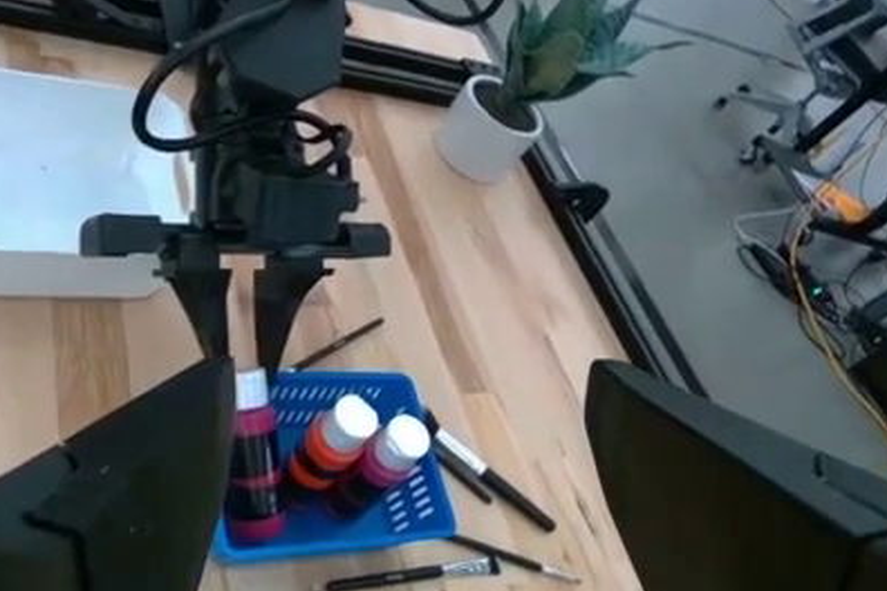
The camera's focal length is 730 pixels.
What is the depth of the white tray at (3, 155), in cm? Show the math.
Actual size ≈ 15.6 cm
Edges: (14, 295), (36, 74)
Size in pixels = √((36 - 14)² + (295 - 74)²) = 222 px
Depth = focal length × actual size / size in pixels = 730 × 15.6 / 222 = 51.3 cm
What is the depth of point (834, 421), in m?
2.441
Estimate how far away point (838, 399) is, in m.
2.541
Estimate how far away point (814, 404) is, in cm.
245.7
